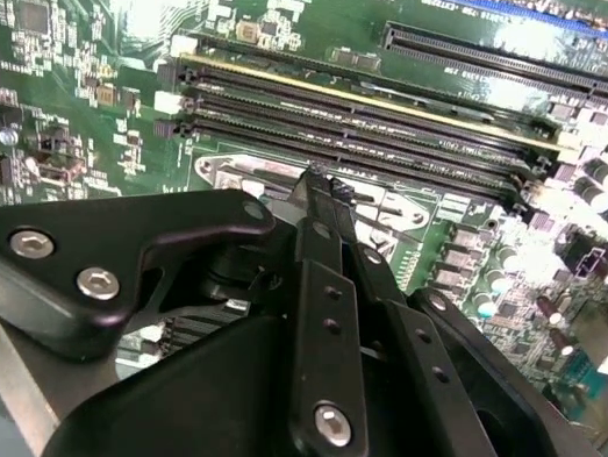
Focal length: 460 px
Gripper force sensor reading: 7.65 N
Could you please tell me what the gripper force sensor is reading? The gripper force sensor is reading 7.65 N.
What's the range from the camera to the surface at (305,351) (inches)? Reply in plain English. The surface at (305,351) has a depth from the camera of 2.9 inches.
Does the surface at (378,66) appear deeper in the image than the surface at (378,413)? Reply YES or NO. YES
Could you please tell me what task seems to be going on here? The robot appears to be working on a computer circuit board, possibly handling a memory module or another component.
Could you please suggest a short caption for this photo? Black gripper above a green motherboard
From where this photo was taken, how far away is the surface at (209,158) (inches)? Reply in plain English. Seen from the camera, the surface at (209,158) lies at a depth of 7.6 inches.
Could you figure out which of the green motherboard located at (88,105) and the surface at (591,413) is farther away? Reply in plain English. Of the pair the green motherboard located at (88,105) and the surface at (591,413), the one farther out is the surface at (591,413).
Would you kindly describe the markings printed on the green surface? Small white printed lettering and outlines
